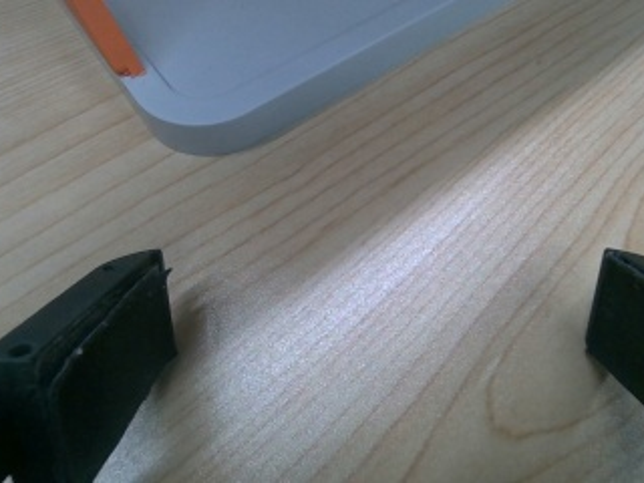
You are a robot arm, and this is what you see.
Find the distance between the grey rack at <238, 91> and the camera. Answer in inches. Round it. about 5 inches
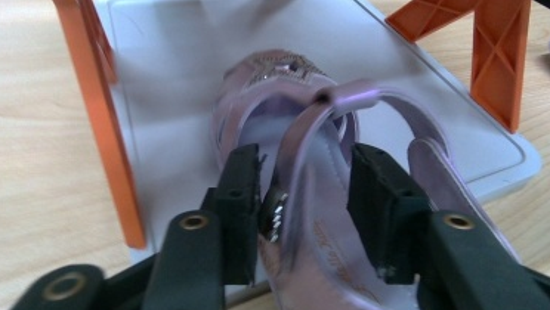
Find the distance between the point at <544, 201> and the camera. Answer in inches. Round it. about 8 inches
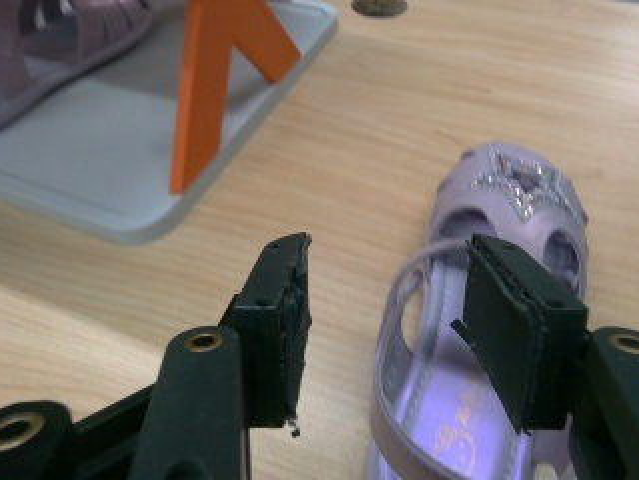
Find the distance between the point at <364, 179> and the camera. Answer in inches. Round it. about 10 inches
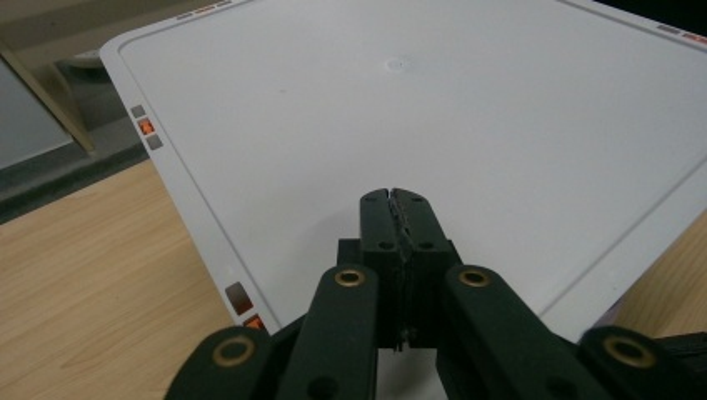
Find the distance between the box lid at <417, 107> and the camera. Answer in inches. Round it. about 6 inches
